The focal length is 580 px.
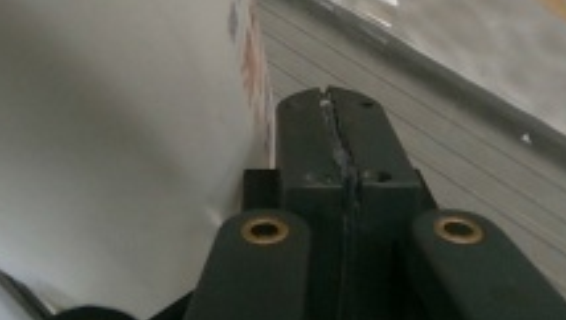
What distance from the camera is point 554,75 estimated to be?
188mm

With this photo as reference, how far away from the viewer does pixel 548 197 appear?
19.5cm

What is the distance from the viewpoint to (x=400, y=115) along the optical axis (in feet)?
0.698

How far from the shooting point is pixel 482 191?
0.198 meters

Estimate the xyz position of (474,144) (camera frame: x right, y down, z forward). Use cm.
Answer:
(6.8, -0.6, 20.6)

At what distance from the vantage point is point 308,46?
0.751 feet

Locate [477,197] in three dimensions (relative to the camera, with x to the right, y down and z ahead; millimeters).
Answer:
(66, 12, 197)

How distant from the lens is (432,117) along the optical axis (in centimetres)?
21.1

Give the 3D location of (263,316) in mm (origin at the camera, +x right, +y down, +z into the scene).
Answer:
(-2, 16, 60)

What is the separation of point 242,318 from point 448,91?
0.174 m

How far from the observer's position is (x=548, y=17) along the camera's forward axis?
0.559 ft

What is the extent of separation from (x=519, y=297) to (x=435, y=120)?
0.509ft

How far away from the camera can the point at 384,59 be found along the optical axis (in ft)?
0.734

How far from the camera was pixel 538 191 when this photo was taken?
0.645 ft
